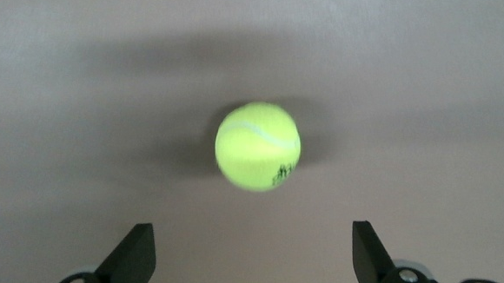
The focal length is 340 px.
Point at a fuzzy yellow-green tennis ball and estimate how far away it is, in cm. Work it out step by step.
Location: (257, 139)
Endpoints: (258, 102), (258, 190)
Size in pixels = 190 - 102 = 88 px
True size ~ 6.9 cm
Distance = focal length * true size / size in pixels = 340 * 6.9 / 88 = 26.7 cm
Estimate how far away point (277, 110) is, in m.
0.268
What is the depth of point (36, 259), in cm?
32.6
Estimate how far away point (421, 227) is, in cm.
32.8
